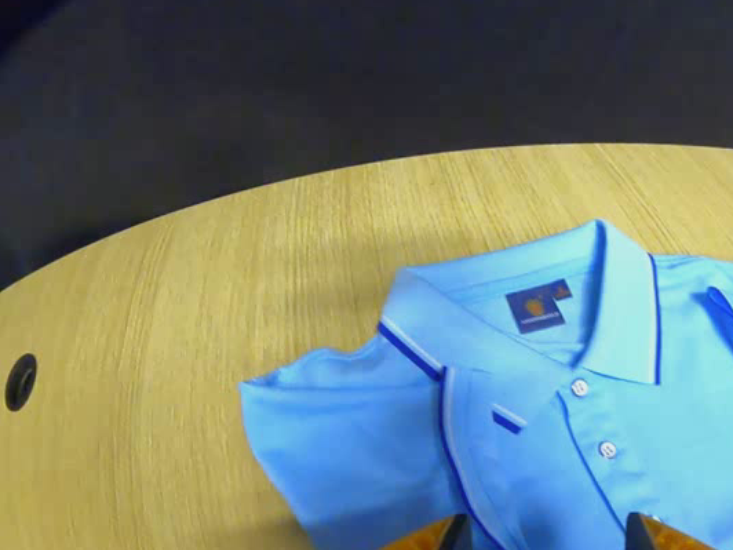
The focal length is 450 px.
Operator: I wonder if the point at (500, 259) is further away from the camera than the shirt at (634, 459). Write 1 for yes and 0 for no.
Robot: 1
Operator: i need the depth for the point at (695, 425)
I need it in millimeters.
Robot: 160 millimeters
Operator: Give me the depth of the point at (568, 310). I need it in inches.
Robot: 8.8 inches
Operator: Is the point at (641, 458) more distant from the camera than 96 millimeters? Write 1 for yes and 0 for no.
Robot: 1
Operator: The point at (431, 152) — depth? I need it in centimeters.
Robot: 36.2 centimeters
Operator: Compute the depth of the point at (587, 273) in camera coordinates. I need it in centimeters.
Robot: 23.9 centimeters
